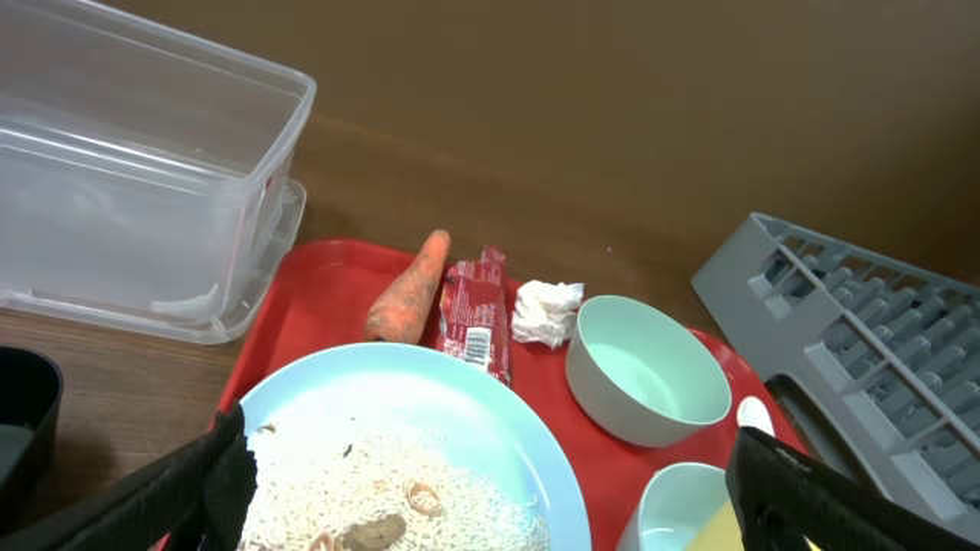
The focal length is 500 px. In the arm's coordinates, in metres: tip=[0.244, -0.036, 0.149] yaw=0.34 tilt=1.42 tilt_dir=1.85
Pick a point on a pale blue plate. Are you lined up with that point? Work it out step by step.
Pale blue plate: pixel (417, 383)
Spot straight below the gripper: below the picture
Error right in the picture: about 0.010 m
Error up in the picture: about 0.146 m
Picture right, in the arm's axes = (cos(yaw), sin(yaw)) = (cos(0.34), sin(0.34)) = (0.943, 0.333)
Picture up, in the arm's axes = (-sin(yaw), cos(yaw)) = (-0.333, 0.943)
Move = error right * picture right + error up * picture up = 0.010 * (0.943, 0.333) + 0.146 * (-0.333, 0.943) = (-0.039, 0.141) m
Goal = tip + move = (0.244, -0.036) + (-0.039, 0.141) = (0.205, 0.105) m
Length of the move = sqrt((-0.039)^2 + 0.141^2) = 0.146 m
Lined up (within 0.02 m)? 0.146 >= 0.02, so no
